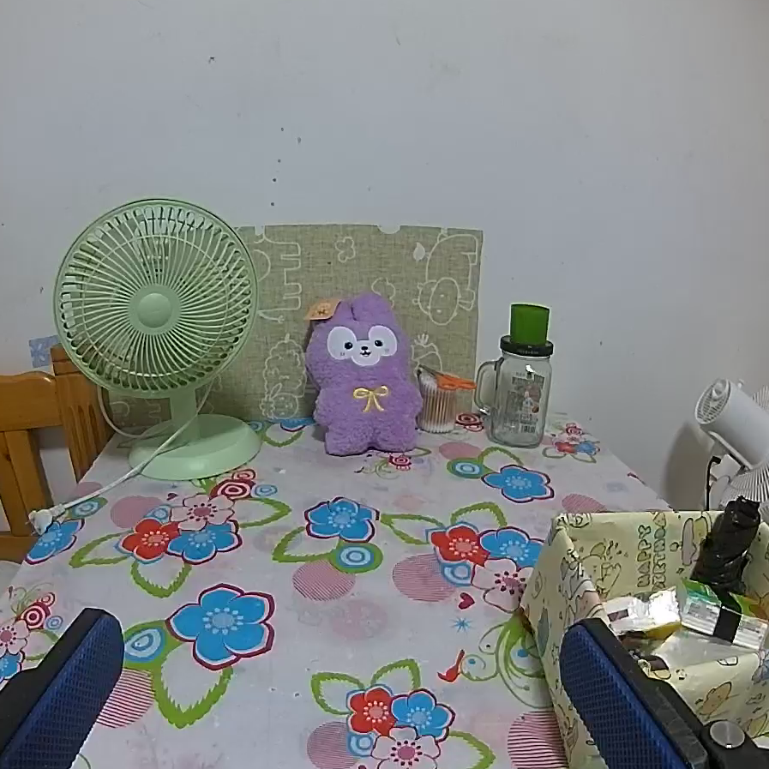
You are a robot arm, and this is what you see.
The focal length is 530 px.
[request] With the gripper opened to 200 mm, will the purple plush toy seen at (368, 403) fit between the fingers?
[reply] Yes.
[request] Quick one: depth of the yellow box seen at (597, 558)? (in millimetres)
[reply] 347
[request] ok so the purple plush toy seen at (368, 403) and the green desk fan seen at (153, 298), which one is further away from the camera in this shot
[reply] purple plush toy
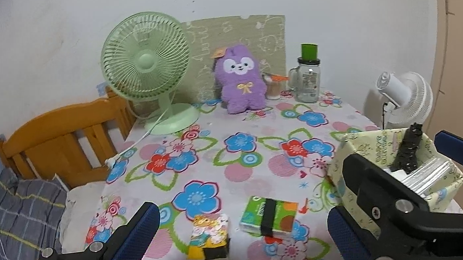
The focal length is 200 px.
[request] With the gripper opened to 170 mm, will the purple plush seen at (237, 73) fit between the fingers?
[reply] Yes.
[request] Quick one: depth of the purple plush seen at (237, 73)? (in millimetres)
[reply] 557
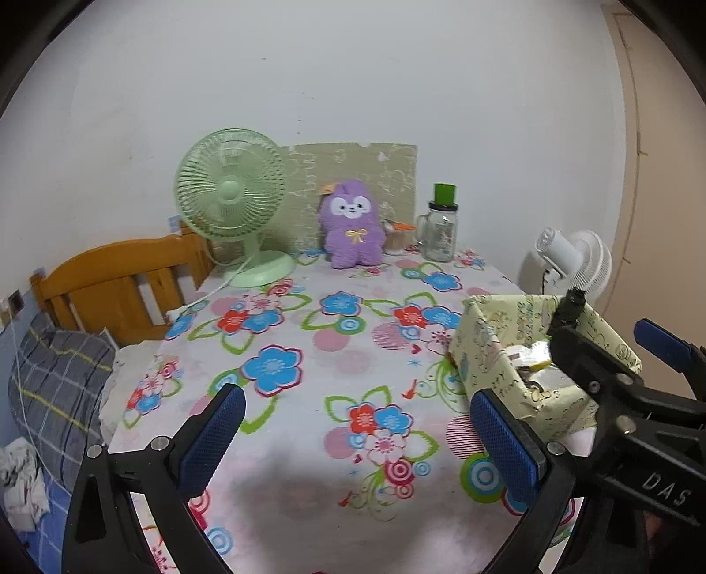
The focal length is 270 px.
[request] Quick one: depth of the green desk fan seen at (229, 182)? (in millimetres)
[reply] 387
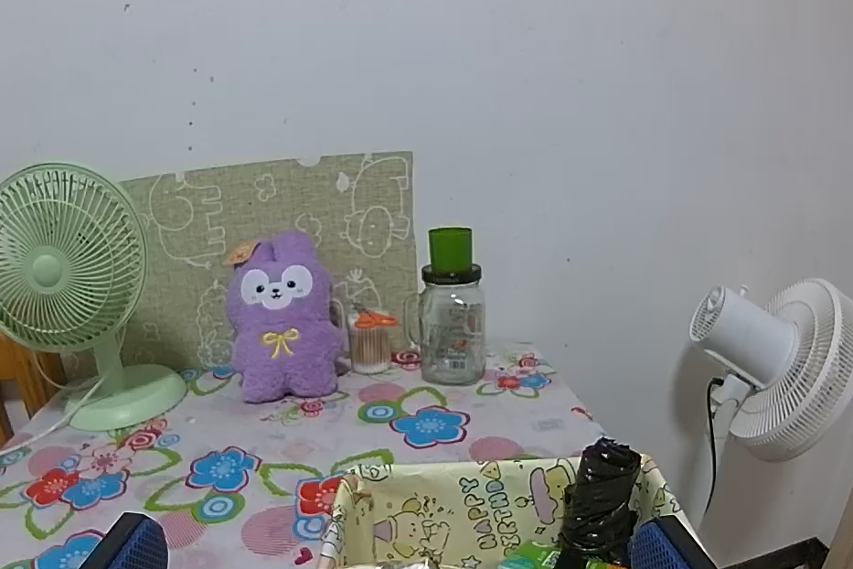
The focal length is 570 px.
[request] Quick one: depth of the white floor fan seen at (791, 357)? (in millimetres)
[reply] 663
